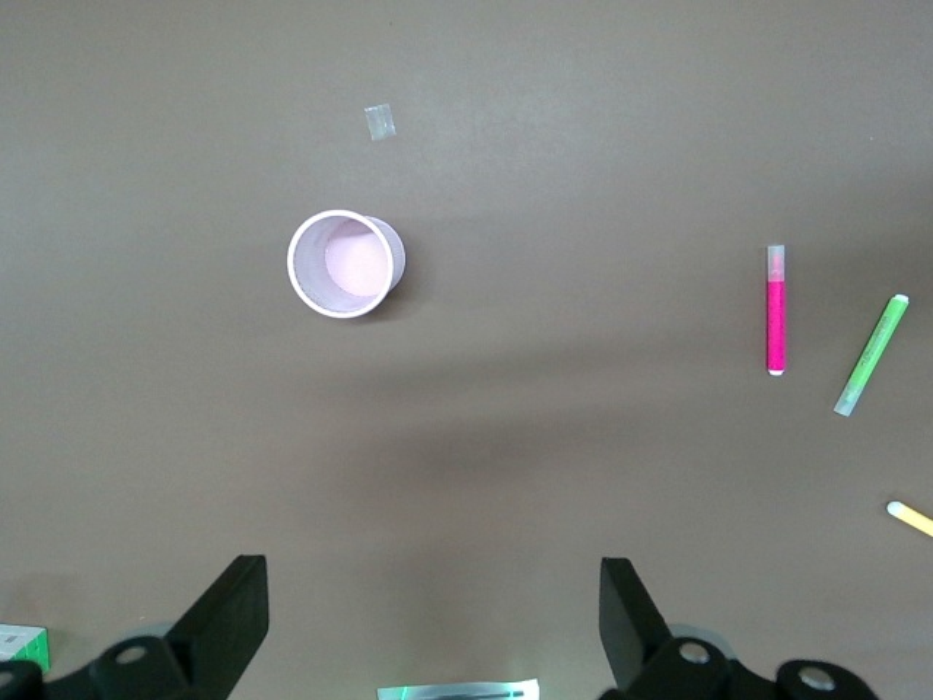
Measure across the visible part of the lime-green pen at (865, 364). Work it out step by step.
Real span ~ 13.1 cm
Edge pixels: (840, 414), (902, 295)
Span in pixels = sqrt((902 - 840)**2 + (414 - 295)**2) = 134 px
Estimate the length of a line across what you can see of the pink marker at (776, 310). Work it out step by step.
Real span ~ 13.1 cm
Edge pixels: (776, 245), (776, 375)
Span in pixels = 375 - 245 = 130 px
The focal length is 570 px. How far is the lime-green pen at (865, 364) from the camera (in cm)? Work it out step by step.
Distance = focal length * real span / span in pixels = 570 * 13.1 / 134 = 55.7 cm
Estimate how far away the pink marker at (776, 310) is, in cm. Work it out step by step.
Distance = focal length * real span / span in pixels = 570 * 13.1 / 130 = 57.4 cm
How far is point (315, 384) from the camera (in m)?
0.598
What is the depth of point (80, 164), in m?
0.555
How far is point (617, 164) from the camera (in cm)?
54.2
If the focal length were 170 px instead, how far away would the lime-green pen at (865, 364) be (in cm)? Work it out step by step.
Distance = focal length * real span / span in pixels = 170 * 13.1 / 134 = 16.6 cm
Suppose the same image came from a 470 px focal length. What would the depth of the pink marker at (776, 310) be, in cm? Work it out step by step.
Distance = focal length * real span / span in pixels = 470 * 13.1 / 130 = 47.4 cm
